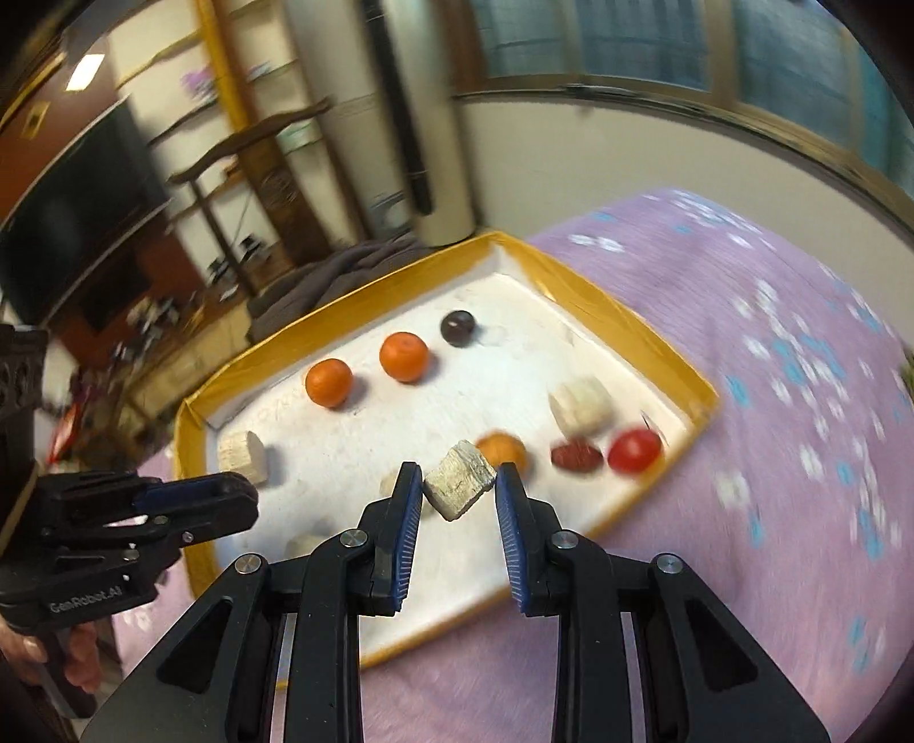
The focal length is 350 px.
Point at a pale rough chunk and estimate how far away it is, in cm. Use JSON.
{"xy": [460, 482], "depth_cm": 11.3}
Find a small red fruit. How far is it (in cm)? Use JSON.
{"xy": [634, 449], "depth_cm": 16.3}
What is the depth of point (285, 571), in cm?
6.8
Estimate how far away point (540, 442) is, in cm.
20.2
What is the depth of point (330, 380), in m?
0.225
